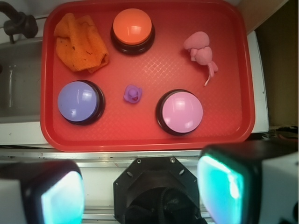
> What's the crumpled orange cloth at column 79, row 42's width?
3.6 inches
> depth from camera for the small pink plush animal at column 201, row 51
10.9 inches
